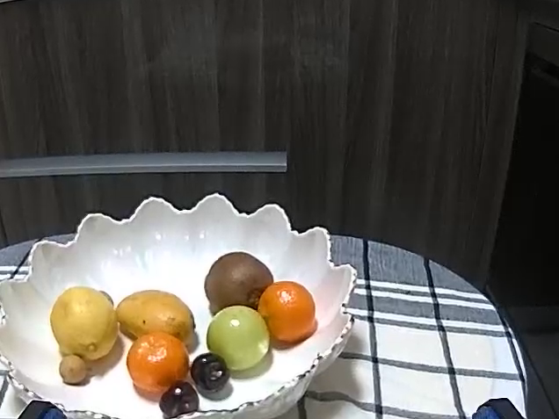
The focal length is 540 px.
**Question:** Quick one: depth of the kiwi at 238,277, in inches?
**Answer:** 17.4

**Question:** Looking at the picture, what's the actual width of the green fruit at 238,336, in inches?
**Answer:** 1.9

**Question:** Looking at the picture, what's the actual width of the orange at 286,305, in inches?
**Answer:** 1.6

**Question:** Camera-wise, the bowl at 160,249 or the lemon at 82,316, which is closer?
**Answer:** lemon

